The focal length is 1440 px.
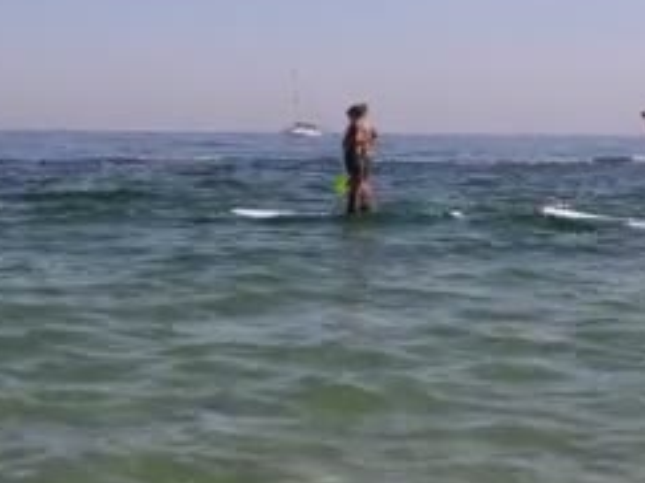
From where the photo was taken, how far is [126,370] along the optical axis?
11237 mm

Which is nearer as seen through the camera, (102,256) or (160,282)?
(160,282)

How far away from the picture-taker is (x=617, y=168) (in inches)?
2423

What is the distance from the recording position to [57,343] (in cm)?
1242

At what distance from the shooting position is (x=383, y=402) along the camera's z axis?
1015 centimetres

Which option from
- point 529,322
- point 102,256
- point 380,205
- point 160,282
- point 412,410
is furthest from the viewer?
point 380,205

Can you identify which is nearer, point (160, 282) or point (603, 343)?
point (603, 343)

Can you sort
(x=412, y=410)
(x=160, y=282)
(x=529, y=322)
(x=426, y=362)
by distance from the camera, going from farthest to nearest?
(x=160, y=282), (x=529, y=322), (x=426, y=362), (x=412, y=410)

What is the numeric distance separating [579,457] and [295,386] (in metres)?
2.72

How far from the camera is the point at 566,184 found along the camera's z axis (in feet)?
149

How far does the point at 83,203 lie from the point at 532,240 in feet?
39.8

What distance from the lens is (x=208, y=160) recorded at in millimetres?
64072

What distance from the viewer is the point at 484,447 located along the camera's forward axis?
8809 mm

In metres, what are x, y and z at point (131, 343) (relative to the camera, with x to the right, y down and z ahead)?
(-1.65, 0.89, 12.50)

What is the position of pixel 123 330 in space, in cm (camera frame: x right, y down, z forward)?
(-182, 82, 1324)

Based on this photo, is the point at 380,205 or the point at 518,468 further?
the point at 380,205

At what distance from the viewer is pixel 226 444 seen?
29.0ft

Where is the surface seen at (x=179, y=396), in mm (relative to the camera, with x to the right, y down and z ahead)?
(-1017, 1103, 10253)

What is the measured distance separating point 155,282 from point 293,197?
18.2 meters

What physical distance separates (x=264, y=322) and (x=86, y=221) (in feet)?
42.9

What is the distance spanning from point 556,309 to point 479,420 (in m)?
5.57

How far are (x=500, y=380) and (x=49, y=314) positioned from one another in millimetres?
5129

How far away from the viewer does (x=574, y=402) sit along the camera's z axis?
10208 mm
